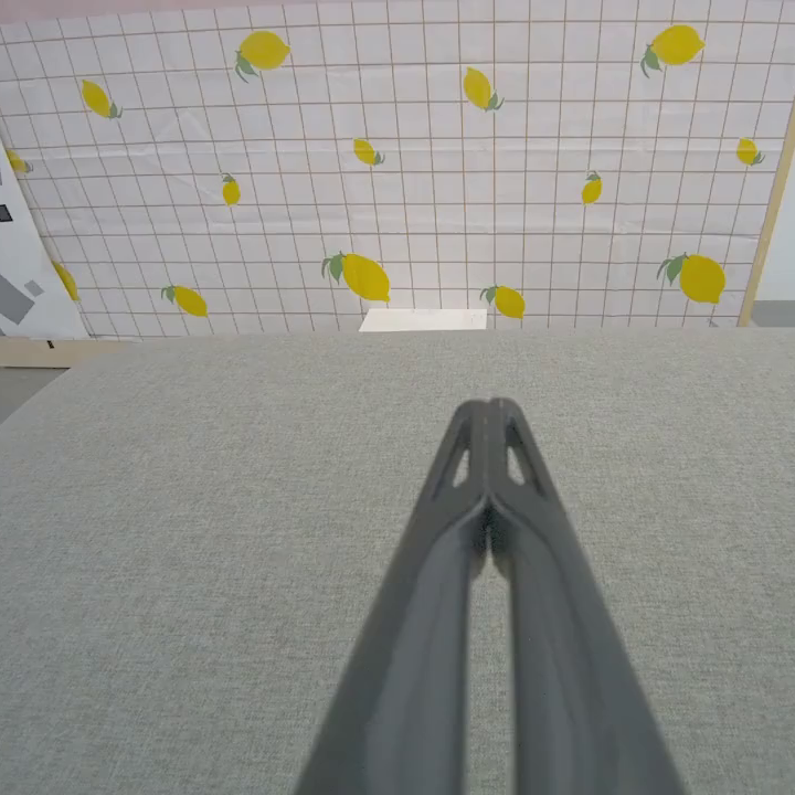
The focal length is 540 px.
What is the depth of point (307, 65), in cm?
76.5
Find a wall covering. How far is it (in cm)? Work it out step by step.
Pixel: (300, 163)
Endpoints: (18, 174), (778, 158)
Apparent size = sqrt((778 - 18)**2 + (174 - 158)**2) = 760 px
Physical size ~ 122.1 cm
Depth = focal length * physical size / apparent size = 540 * 122.1 / 760 = 86.8 cm
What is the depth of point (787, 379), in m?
0.374
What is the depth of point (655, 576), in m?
0.238
